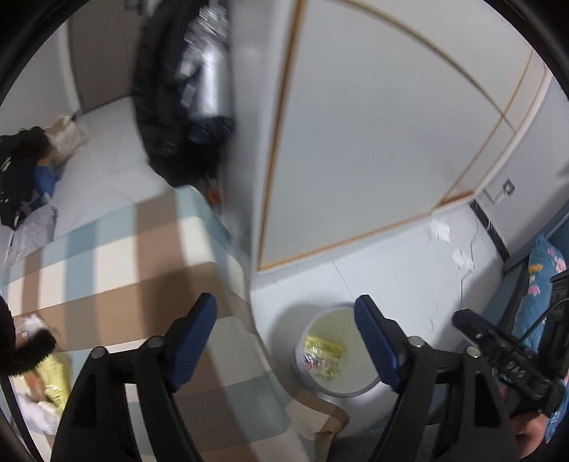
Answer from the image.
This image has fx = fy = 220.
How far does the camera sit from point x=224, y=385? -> 0.161 m
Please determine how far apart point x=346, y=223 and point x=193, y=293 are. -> 0.423 m
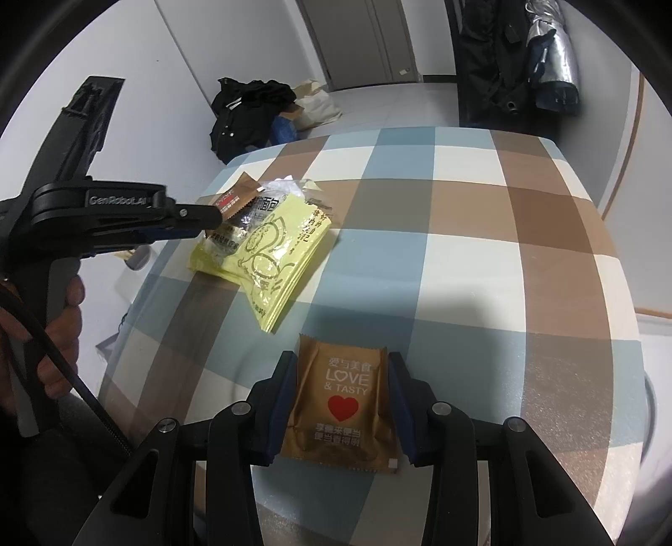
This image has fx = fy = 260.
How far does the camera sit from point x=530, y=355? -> 0.102 m
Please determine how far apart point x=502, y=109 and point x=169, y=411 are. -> 0.515 m
